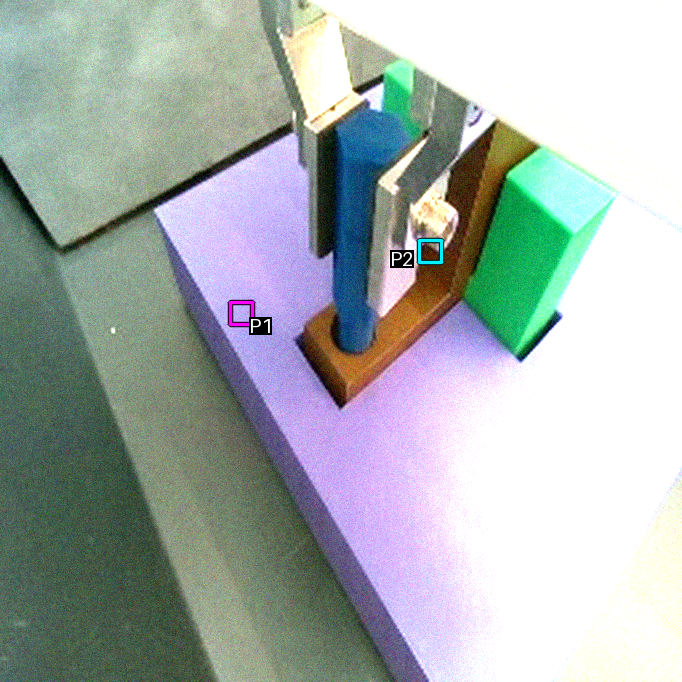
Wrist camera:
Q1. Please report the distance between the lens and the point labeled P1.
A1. It's about 19.4 cm away.

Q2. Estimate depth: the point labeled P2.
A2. Approximately 18.6 cm.

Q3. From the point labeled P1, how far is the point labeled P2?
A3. Straight line: 8.9 cm.

